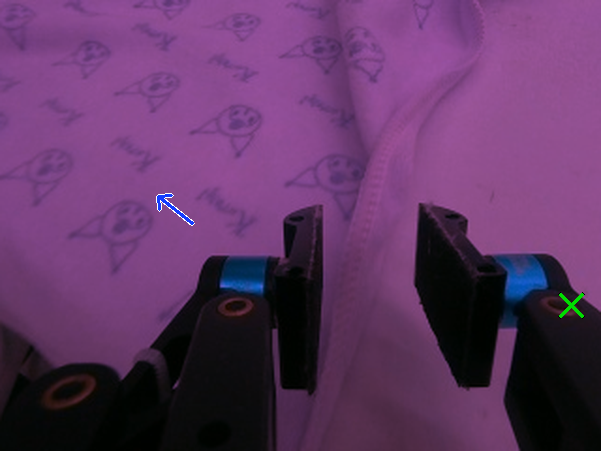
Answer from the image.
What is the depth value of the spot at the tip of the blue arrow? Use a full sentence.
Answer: Judging by eye, the spot at the tip of the blue arrow is 5.9 inches from the camera.
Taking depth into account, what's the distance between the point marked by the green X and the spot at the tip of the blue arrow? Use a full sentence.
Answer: From the point marked by the green X to the spot at the tip of the blue arrow it is 5.1 inches.
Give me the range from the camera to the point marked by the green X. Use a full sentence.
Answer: Seen from the camera, the point marked by the green X lies at a depth of 2.5 inches.
